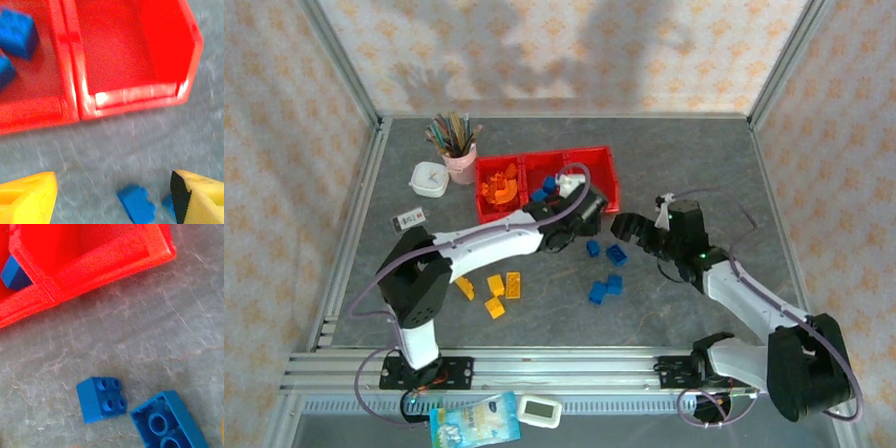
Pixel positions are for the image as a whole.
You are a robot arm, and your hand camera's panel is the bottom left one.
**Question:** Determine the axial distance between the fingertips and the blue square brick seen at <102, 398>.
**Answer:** 81 millimeters

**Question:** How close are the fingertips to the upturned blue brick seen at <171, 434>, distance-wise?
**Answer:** 91 millimeters

